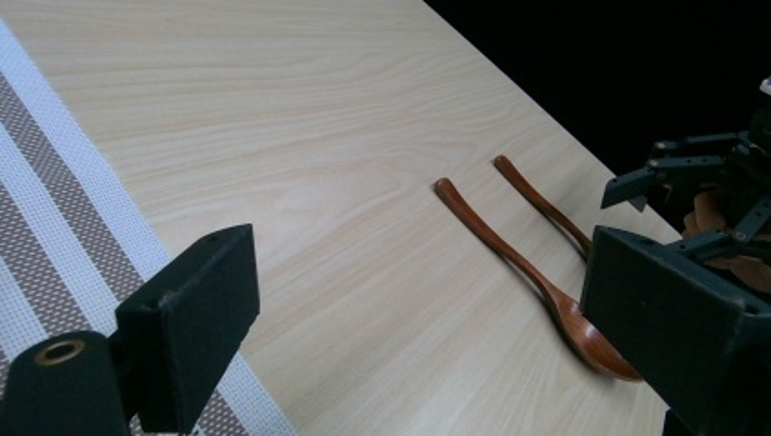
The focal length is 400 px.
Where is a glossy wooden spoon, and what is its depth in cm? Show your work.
Position in the image: (590, 344)
Endpoints: (444, 178), (621, 378)
Apparent span = sqrt((621 - 444)**2 + (378 - 178)**2) = 267 px
Real span ~ 17.2 cm
Distance from the camera = focal length * real span / apparent span = 400 * 17.2 / 267 = 25.8 cm
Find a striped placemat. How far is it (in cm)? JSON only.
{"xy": [80, 249], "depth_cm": 15.9}
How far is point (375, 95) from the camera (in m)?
0.345
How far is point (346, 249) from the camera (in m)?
0.222
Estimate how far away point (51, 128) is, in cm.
18.5
